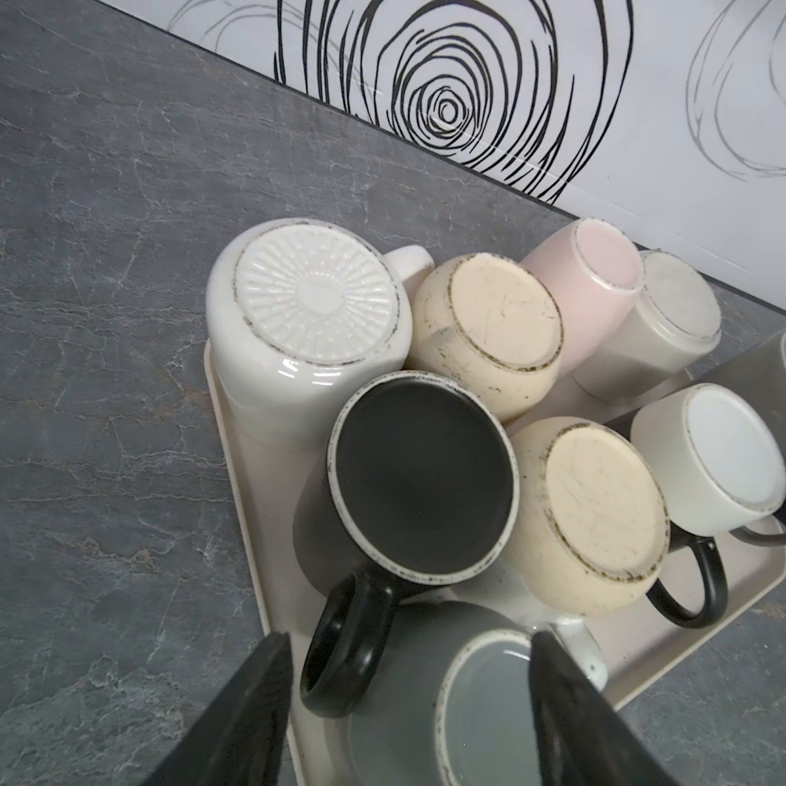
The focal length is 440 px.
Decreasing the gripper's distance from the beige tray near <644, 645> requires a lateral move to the right.
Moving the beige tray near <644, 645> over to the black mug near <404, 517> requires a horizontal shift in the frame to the left.
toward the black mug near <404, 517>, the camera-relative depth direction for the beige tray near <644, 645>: closer
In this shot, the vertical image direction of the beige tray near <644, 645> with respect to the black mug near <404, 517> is down.
